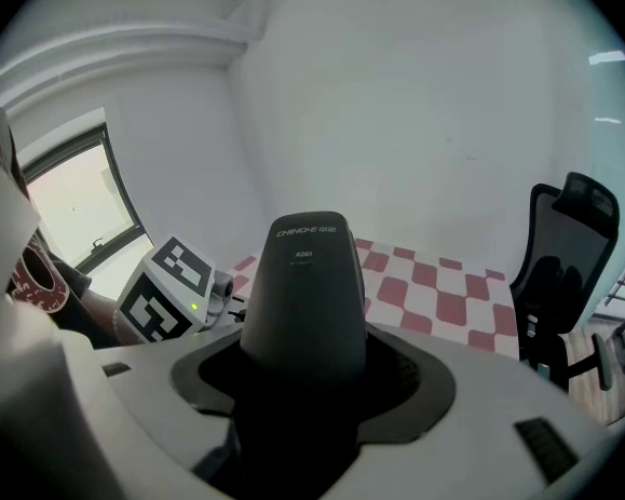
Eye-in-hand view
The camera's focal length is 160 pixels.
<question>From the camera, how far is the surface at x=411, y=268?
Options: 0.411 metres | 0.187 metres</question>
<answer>0.411 metres</answer>
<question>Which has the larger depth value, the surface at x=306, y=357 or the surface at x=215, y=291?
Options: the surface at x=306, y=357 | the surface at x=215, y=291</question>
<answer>the surface at x=215, y=291</answer>
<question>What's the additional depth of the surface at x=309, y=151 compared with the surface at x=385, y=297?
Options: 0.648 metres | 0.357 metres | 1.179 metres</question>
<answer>0.648 metres</answer>
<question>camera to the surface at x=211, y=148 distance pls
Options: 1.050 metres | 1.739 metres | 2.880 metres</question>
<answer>1.050 metres</answer>
